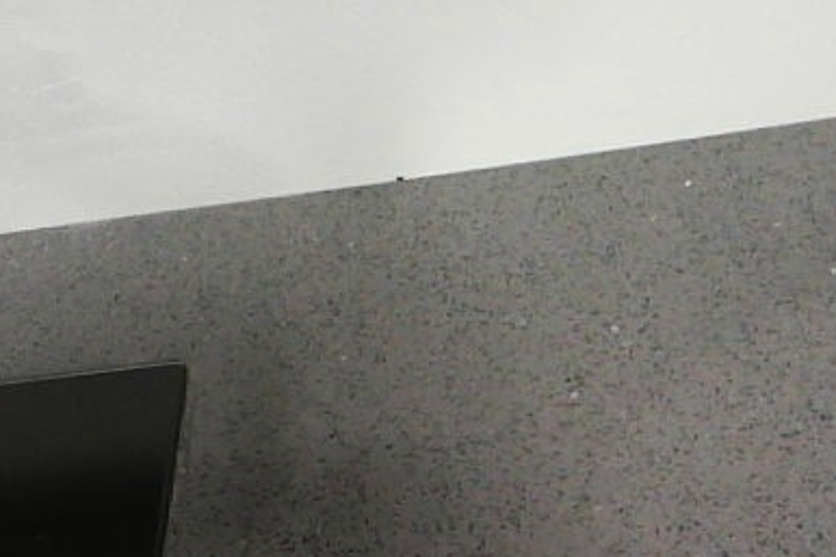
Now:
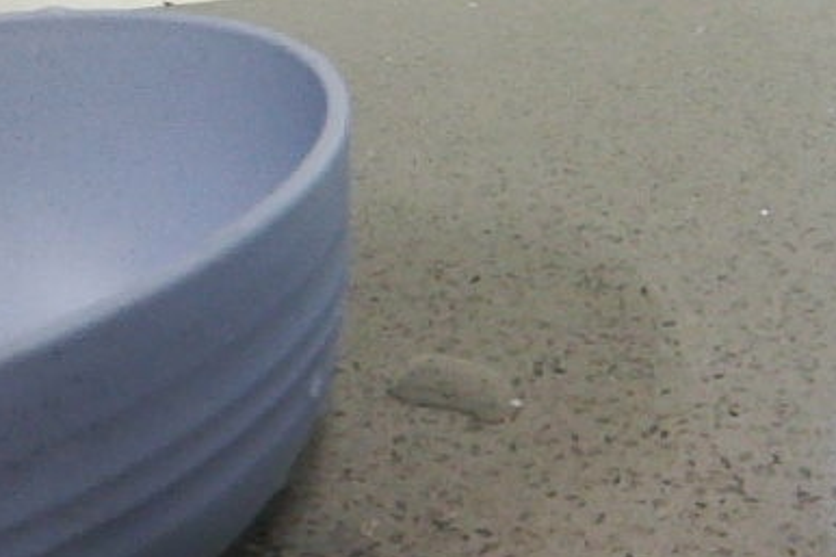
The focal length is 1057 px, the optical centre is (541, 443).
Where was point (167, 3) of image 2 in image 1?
[400, 178]
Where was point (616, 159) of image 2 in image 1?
[813, 543]
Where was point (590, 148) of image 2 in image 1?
[791, 522]
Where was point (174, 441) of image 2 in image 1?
out of view
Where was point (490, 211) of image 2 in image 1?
out of view
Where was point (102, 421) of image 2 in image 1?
out of view
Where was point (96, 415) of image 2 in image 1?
out of view
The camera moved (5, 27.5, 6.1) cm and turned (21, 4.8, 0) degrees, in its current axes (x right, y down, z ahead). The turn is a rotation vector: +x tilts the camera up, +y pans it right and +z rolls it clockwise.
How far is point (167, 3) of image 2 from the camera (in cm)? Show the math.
In image 1: (400, 178)
Lens distortion: small
Without the rotation = (400, 178) rotated by (-21, -4.8, 0) degrees = (312, 571)
Shift in y = 571 - 3 = 568 px
Pixels from centre = 571 - 443 = 128 px
Depth = (focal length * move down - pixels from centre * move ahead) / shift = (1057 * 27.5 - 128 * 6.1) / 568 = (29067.5 - 780.8) / 568 = 28286.7 / 568 = 49.8 cm
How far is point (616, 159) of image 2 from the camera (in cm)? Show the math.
In image 1: (813, 543)
Lens distortion: small
Without the rotation = (813, 543) rotated by (-21, -4.8, 0) degrees = (744, 962)
Shift in y = 962 - 159 = 803 px
Pixels from centre = 962 - 443 = 519 px
Depth = (focal length * move down - pixels from centre * move ahead) / shift = (1057 * 27.5 - 519 * 6.1) / 803 = (29067.5 - 3165.9) / 803 = 25901.6 / 803 = 32.3 cm
